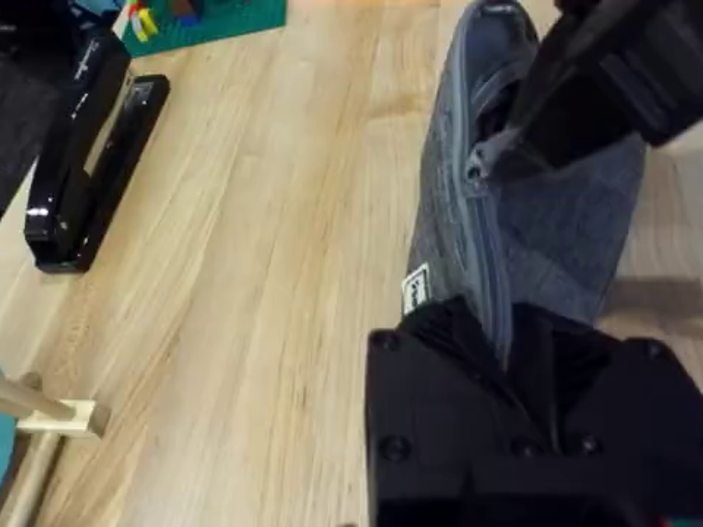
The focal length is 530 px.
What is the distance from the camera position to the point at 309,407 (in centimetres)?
26.5

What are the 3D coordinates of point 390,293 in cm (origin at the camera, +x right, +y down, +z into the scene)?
(2.1, 1.6, 29.1)

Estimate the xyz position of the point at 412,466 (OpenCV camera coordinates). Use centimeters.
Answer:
(1.4, 4.6, 11.9)

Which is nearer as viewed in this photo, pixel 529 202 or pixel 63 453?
pixel 529 202

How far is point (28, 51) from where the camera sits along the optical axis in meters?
2.301

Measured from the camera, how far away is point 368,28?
0.428 meters

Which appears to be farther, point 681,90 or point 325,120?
point 325,120

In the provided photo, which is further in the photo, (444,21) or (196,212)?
(444,21)

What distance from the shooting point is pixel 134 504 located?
10.17 inches

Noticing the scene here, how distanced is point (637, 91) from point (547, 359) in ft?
0.249

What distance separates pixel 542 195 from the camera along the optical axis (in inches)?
7.88

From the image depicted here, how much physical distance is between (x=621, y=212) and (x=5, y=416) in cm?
30.8

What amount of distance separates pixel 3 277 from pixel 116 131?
12.9cm

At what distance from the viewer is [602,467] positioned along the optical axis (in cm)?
10.4

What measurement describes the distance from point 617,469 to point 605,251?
128 mm

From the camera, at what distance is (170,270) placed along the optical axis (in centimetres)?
33.5

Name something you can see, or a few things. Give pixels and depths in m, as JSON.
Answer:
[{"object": "black stapler", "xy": [88, 154], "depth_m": 0.365}, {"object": "blue-grey bag", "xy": [551, 233], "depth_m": 0.204}]

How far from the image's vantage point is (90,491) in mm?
267
